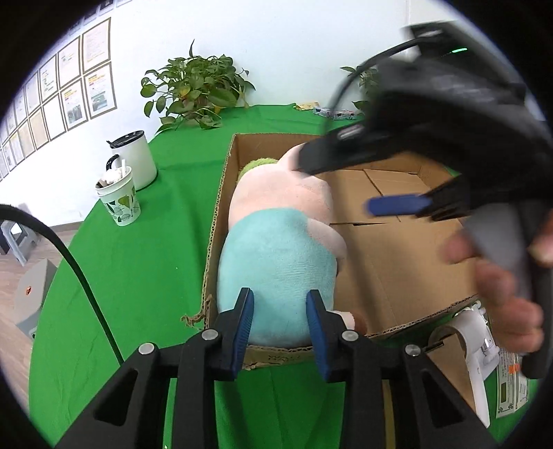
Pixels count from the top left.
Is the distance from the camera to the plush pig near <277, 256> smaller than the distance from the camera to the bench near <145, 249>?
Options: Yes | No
Yes

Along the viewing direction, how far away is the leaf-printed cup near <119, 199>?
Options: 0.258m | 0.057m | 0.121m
0.258m

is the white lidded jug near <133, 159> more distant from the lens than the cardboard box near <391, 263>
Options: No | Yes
Yes

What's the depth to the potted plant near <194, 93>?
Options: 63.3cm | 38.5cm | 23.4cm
63.3cm

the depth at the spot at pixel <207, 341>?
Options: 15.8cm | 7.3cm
7.3cm

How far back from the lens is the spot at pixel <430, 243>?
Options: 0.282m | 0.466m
0.282m

